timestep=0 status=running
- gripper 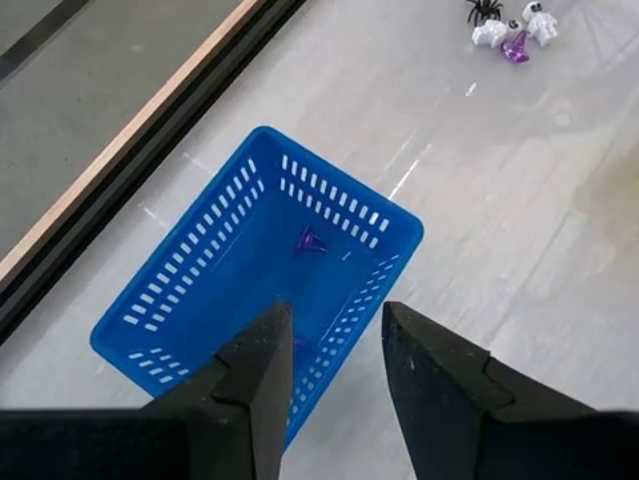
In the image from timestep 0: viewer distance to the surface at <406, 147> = 312 millimetres
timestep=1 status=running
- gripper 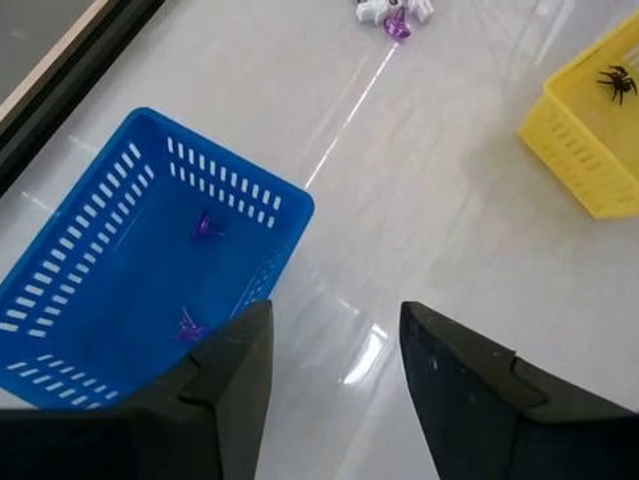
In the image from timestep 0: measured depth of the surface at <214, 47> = 313 millimetres
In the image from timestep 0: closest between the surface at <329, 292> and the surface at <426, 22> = the surface at <329, 292>
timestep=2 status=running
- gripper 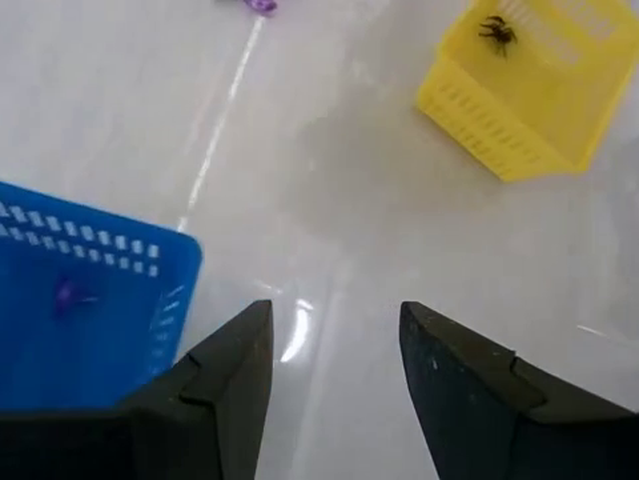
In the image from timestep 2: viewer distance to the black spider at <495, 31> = 337 millimetres
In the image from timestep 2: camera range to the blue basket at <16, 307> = 195 millimetres
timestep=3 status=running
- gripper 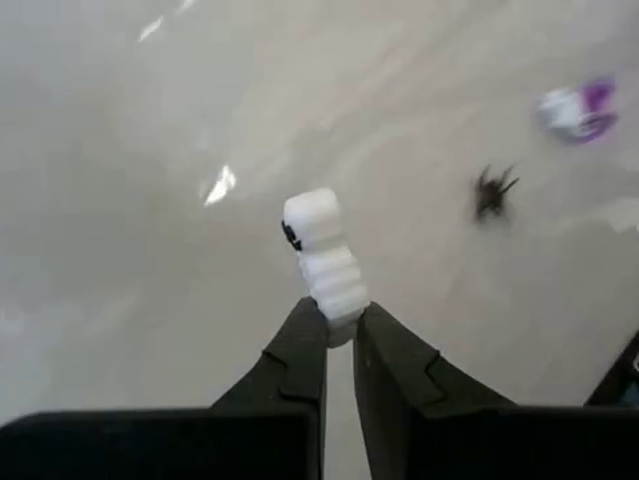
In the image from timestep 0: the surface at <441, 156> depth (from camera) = 310 millimetres
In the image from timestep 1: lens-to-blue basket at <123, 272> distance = 258 millimetres
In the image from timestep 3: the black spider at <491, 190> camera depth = 234 millimetres
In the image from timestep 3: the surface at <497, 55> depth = 224 millimetres
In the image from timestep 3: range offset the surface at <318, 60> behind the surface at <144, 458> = 149 millimetres
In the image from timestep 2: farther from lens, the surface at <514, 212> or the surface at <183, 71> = the surface at <514, 212>
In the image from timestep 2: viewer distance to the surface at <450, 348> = 79 millimetres
